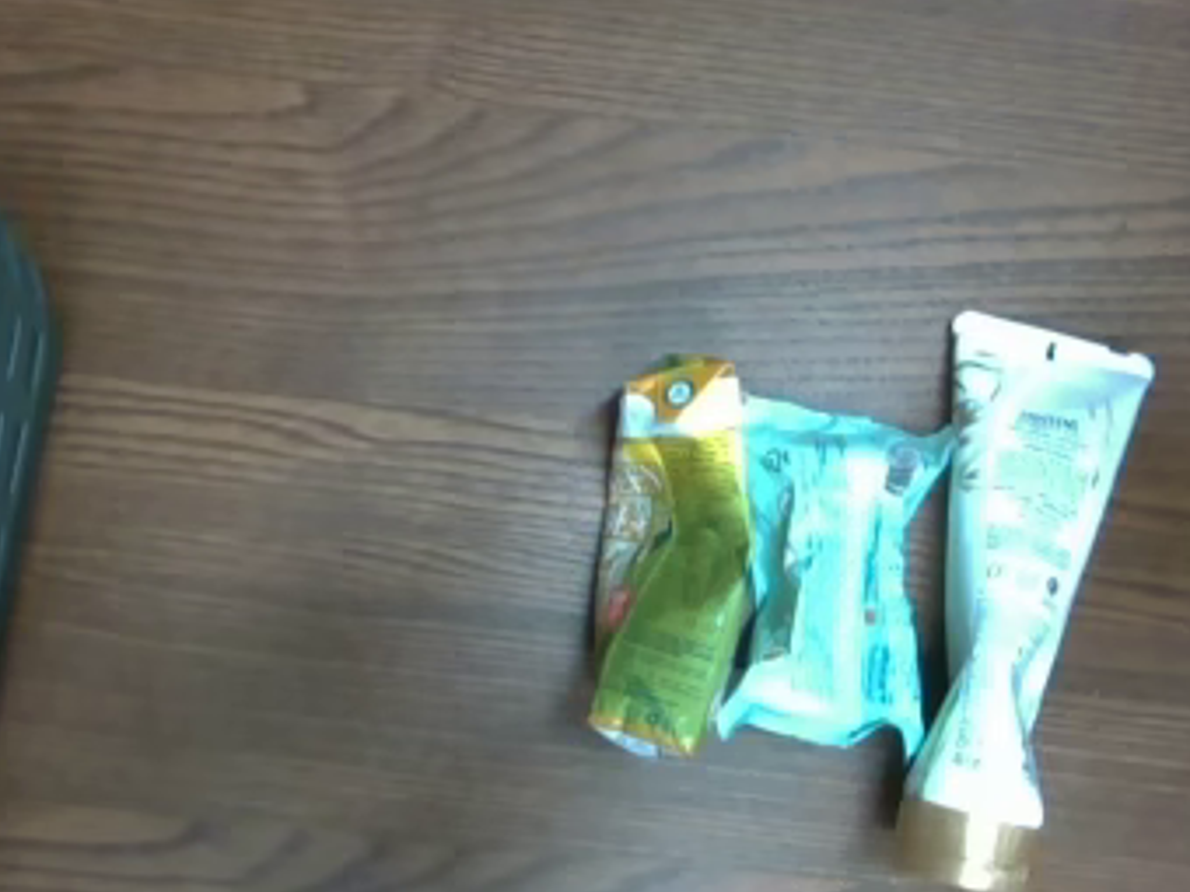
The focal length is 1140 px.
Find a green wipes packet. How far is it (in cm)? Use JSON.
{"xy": [841, 470], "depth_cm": 40.3}
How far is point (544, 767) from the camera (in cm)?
43.2
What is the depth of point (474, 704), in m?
0.43
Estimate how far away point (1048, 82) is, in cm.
45.0
